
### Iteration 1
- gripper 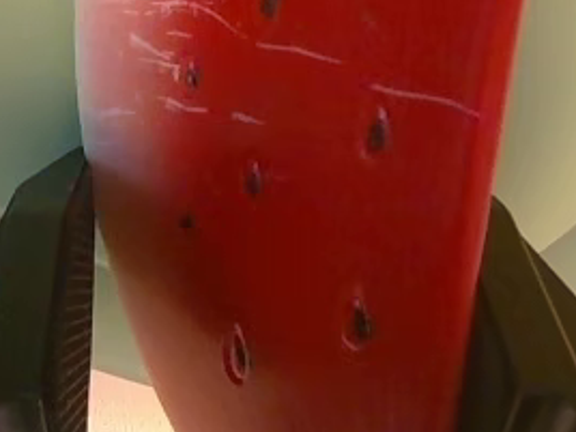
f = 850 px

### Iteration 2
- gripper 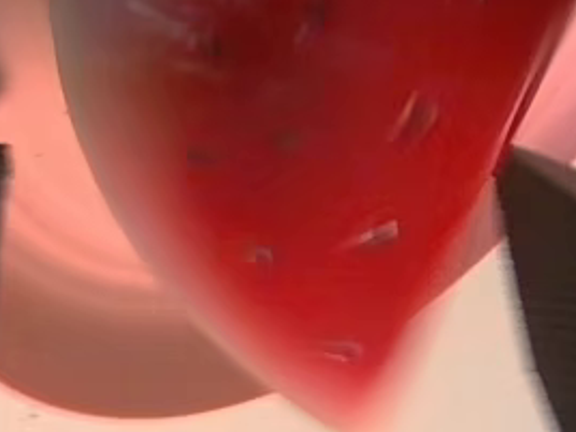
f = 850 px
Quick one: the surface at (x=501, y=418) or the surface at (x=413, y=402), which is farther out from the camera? surface at (x=501, y=418)
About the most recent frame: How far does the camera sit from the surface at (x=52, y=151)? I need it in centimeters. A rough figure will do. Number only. 14
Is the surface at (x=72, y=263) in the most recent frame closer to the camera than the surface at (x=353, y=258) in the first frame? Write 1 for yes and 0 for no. 0
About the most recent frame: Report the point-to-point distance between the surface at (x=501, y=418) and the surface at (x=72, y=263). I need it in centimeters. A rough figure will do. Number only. 26
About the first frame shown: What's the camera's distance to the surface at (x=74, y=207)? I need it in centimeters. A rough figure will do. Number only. 11
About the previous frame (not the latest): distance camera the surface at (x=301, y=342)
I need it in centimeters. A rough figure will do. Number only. 10
